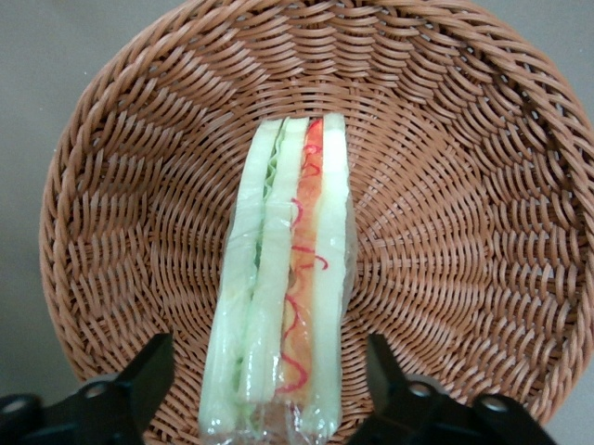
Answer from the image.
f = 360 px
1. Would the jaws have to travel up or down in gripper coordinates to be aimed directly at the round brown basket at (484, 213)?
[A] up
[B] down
A
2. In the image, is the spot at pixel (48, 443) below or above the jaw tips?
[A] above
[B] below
B
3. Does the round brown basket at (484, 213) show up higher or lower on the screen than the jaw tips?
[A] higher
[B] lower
A
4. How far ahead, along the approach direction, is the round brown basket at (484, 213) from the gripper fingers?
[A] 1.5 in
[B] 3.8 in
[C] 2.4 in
C
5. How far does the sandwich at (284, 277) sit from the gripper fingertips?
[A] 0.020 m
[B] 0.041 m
B
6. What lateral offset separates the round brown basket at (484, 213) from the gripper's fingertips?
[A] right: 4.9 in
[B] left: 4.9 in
A
